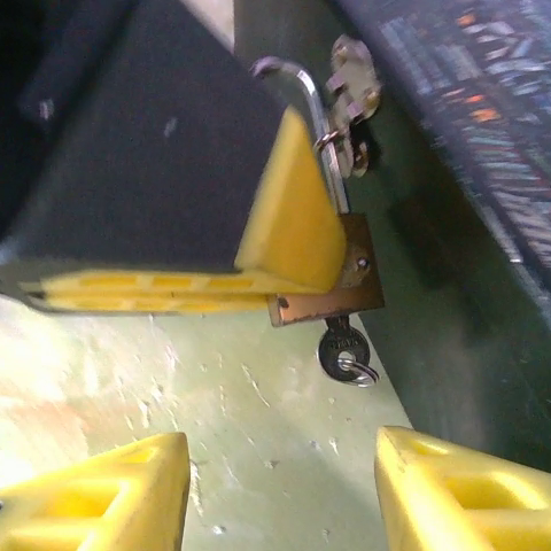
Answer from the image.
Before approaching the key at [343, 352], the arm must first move 1.7 cm right and 0.2 cm up.
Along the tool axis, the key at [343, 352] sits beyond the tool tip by 3.3 cm.
